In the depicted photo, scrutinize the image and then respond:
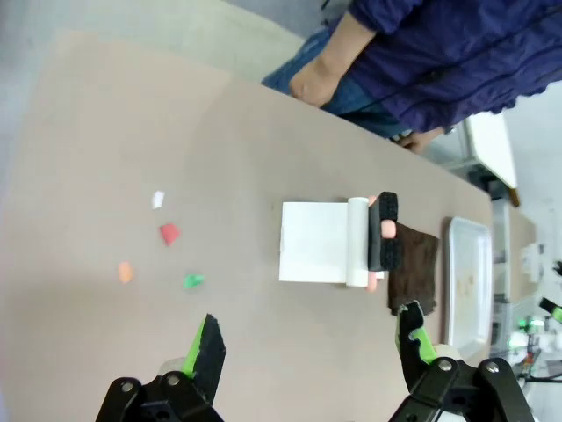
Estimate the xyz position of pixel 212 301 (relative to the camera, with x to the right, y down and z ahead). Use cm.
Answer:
(-7.7, 9.7, 34.6)

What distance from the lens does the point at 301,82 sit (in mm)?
609

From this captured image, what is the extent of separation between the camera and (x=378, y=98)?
602 millimetres

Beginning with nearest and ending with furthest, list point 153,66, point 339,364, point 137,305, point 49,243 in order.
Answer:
point 49,243
point 137,305
point 153,66
point 339,364

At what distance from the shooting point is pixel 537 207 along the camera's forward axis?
2627mm

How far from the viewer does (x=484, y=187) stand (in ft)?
9.733

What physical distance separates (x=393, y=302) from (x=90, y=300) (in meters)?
0.469

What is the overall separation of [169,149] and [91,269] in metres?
0.156

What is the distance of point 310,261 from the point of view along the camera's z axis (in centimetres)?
39.4

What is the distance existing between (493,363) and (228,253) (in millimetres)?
315

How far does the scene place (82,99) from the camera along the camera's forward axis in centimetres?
28.0

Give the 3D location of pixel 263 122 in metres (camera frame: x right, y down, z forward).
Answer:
(-0.023, -0.125, 0.417)

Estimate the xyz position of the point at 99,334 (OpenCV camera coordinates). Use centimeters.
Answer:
(-18.2, 12.0, 26.8)

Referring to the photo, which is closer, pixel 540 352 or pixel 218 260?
pixel 218 260

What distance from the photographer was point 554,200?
2452 mm

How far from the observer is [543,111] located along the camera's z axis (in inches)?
81.24

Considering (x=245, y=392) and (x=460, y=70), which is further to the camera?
(x=460, y=70)

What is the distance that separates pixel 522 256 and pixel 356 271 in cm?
222.1

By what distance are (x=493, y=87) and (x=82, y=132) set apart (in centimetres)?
65.1

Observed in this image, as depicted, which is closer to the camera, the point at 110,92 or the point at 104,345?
the point at 104,345

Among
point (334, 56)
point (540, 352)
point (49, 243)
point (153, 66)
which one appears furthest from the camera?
point (540, 352)

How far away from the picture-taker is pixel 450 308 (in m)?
0.619

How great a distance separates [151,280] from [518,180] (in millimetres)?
3816
